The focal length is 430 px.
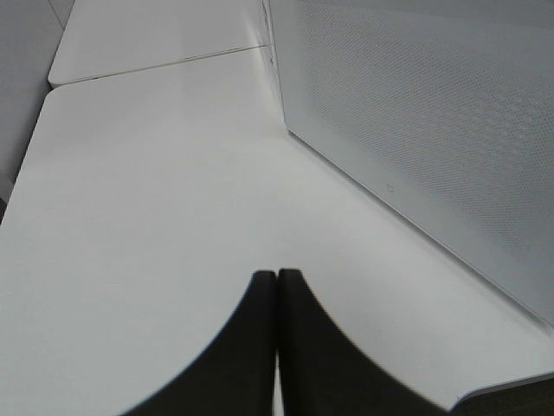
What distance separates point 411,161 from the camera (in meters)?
0.371

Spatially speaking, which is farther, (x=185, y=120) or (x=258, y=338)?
(x=185, y=120)

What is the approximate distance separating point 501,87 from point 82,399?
39.1cm

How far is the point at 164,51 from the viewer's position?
2.368ft

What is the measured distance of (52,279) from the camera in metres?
0.443

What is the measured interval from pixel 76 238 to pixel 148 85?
0.935 feet

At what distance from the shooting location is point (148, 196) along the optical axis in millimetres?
503

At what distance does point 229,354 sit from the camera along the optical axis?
0.076m

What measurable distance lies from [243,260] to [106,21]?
2.069 feet

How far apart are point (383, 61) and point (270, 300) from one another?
28.3cm

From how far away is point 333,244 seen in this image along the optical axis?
0.424m

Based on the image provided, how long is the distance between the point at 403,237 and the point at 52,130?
1.653 ft

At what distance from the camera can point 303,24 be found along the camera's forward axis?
1.324 ft

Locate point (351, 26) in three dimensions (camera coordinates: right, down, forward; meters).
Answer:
(0.062, -0.131, 0.347)

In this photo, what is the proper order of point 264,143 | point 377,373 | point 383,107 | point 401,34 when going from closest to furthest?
point 377,373 < point 401,34 < point 383,107 < point 264,143

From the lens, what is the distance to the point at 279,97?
583 mm

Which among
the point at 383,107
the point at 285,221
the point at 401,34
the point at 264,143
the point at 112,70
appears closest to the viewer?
the point at 401,34

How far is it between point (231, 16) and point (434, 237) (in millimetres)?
558

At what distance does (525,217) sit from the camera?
0.978 feet

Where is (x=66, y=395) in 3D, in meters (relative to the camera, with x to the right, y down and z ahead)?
(-0.175, 0.173, 0.361)

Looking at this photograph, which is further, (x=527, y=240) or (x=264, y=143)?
(x=264, y=143)

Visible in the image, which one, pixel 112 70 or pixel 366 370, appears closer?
pixel 366 370

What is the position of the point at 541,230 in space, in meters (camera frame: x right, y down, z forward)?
(0.181, 0.028, 0.293)
